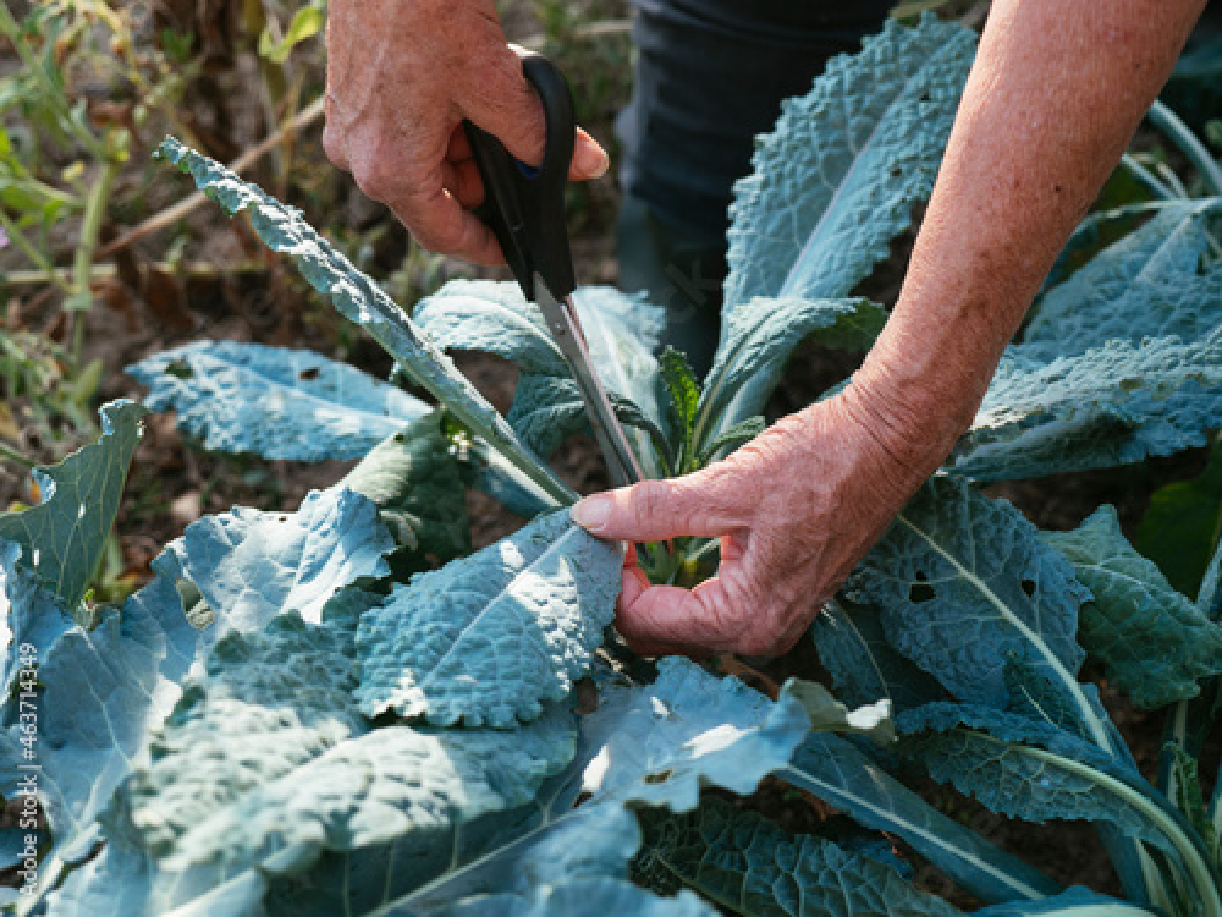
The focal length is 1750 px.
Looking at the picture, what's the actual width of the small twig at (199, 196)?
6mm
Given the pruning shears and the small twig at (199, 196), return the one closer to the camera.
the pruning shears
